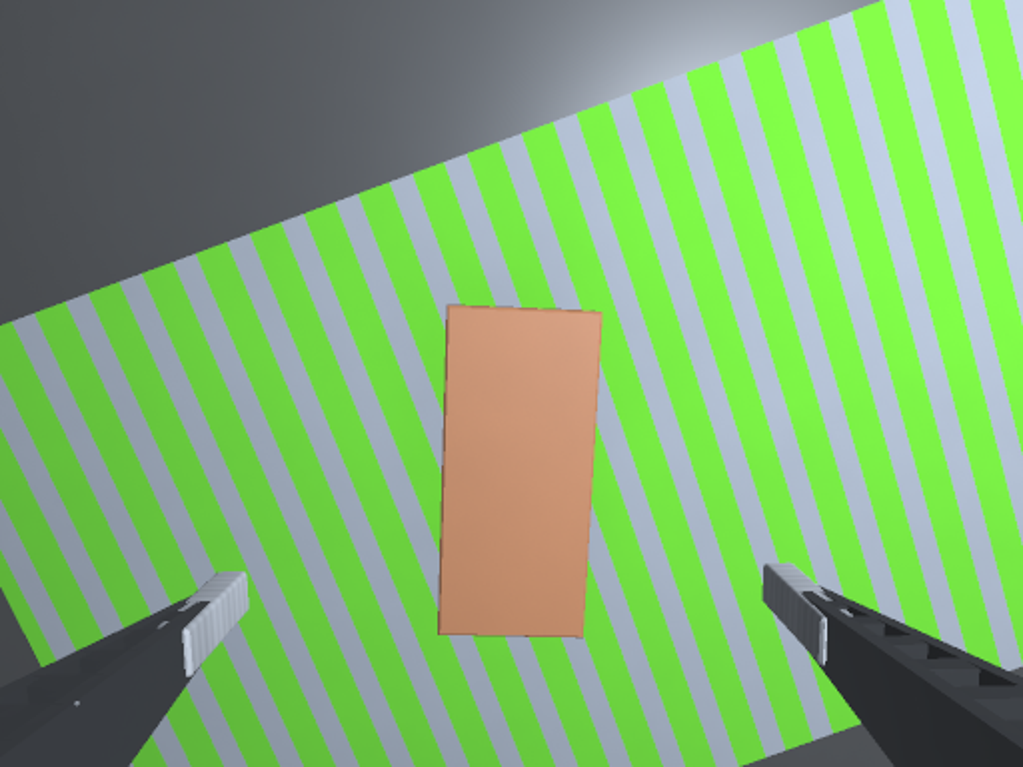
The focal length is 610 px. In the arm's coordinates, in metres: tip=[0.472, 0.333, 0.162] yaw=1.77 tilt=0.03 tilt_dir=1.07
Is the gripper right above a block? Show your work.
Block: at (516, 470)
Where the gripper would land: (499, 459)
Offset right in the image ≈ 0.006 m
Offset up in the image ≈ -0.004 m
Image right, in the arm's axes = (cos(yaw), sin(yaw)) = (cos(1.77), sin(1.77)) = (-0.198, 0.980)
Image up, in the arm's axes = (-sin(yaw), cos(yaw)) = (-0.980, -0.198)
Move = offset right × image right + offset up × image up = 0.006 × (-0.198, 0.980) + (-0.004) × (-0.980, -0.198) = (0.003, 0.007) m
Target = tip + move = (0.472, 0.333) + (0.003, 0.007) = (0.475, 0.340) m
Distance to move = √(0.003² + 0.007²) = 0.008 m
Lined up (within 0.02 m)? 0.008 < 0.02, so yes
